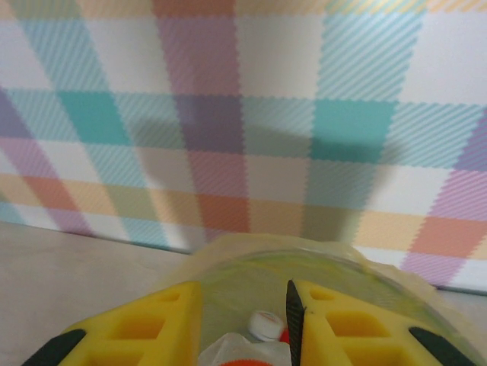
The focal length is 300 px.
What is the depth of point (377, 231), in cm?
46.6
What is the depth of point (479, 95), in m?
0.303
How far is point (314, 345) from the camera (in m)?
0.062
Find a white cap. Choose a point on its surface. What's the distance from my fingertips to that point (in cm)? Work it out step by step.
Where the fingertips would meet: at (244, 297), depth ≈ 9.3 cm
White cap: at (266, 327), depth ≈ 31.4 cm
Forward = object depth − fingertip depth = 31.4 − 9.3 = 22.1 cm
Right of the fingertips ≈ 2.7 cm
Down from the fingertips ≈ 11.6 cm
Distance = √(forward² + right² + down²) = √(22.1² + 2.7² + 11.6²) = 25.1 cm
